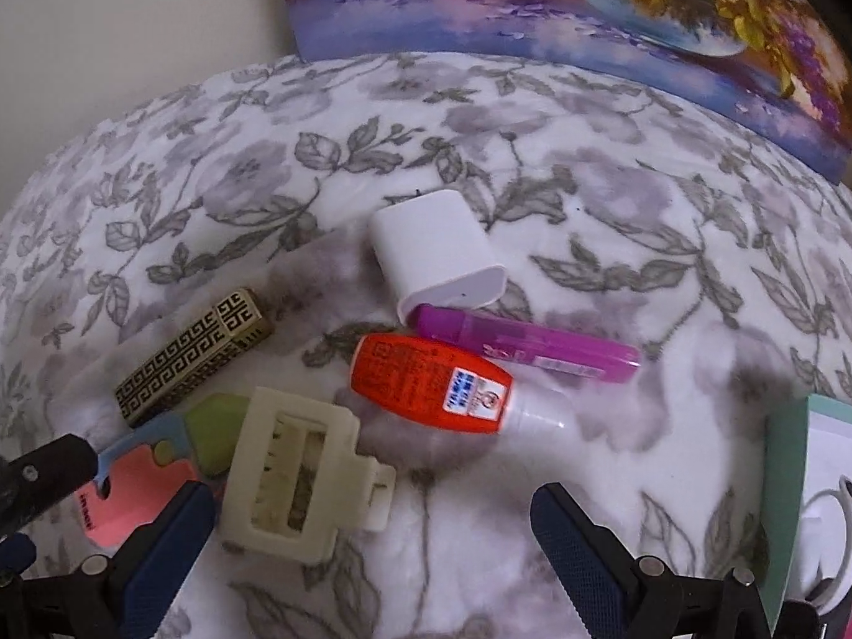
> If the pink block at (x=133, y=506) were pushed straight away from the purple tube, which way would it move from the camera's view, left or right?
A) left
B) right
A) left
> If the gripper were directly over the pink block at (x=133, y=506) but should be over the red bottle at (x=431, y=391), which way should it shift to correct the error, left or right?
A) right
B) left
A) right
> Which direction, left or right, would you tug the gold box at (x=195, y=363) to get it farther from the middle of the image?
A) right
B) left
B) left
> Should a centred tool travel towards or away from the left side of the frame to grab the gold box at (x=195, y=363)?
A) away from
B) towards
B) towards
